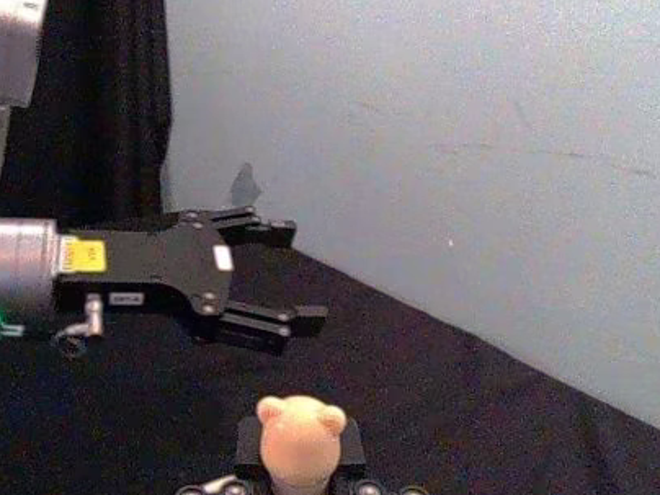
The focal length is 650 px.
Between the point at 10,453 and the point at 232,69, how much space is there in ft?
1.84

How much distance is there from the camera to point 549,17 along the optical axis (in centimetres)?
49.3

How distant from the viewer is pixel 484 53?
0.54 m

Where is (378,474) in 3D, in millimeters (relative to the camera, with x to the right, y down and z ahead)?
(29, 143, 411)

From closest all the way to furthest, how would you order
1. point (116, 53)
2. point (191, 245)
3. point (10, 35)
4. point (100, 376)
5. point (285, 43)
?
point (10, 35), point (191, 245), point (100, 376), point (285, 43), point (116, 53)

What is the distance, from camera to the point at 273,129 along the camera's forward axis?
77.6 cm

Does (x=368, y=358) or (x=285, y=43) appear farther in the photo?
(x=285, y=43)

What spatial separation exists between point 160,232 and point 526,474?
0.28m

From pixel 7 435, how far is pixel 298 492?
350mm

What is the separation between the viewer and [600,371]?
521 mm

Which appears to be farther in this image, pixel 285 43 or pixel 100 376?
pixel 285 43

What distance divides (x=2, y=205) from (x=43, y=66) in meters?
0.21

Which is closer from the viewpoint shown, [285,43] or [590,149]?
[590,149]

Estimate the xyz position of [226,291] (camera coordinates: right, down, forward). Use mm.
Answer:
(-57, 24, 352)

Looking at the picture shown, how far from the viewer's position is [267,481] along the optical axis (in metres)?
0.14

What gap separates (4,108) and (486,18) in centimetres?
40.4

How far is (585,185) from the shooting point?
50.1 centimetres

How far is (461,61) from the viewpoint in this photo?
0.56 meters

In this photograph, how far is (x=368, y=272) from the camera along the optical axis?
0.70 m

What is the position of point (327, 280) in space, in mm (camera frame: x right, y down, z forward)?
(-4, 35, 698)

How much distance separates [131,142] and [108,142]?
0.114ft

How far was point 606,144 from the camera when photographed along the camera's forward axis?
48.2 cm

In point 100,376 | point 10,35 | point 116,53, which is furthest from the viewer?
point 116,53
